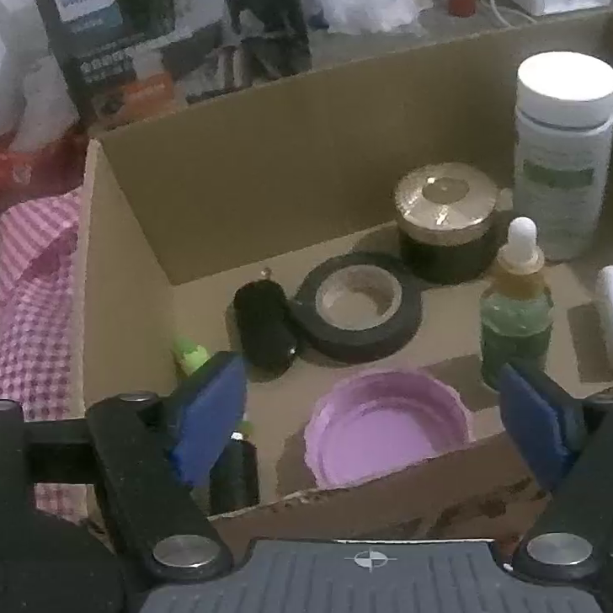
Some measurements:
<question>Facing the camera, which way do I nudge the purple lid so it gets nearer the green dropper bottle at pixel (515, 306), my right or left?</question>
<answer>left</answer>
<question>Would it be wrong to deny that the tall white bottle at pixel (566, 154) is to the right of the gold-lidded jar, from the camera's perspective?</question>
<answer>yes</answer>
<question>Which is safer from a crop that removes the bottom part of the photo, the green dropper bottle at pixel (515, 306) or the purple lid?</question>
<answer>the green dropper bottle</answer>
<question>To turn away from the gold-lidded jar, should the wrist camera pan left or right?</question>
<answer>left</answer>
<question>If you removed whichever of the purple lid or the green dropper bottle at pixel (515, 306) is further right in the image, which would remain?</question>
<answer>the purple lid</answer>
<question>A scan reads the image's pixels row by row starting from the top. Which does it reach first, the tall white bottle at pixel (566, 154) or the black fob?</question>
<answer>the tall white bottle</answer>
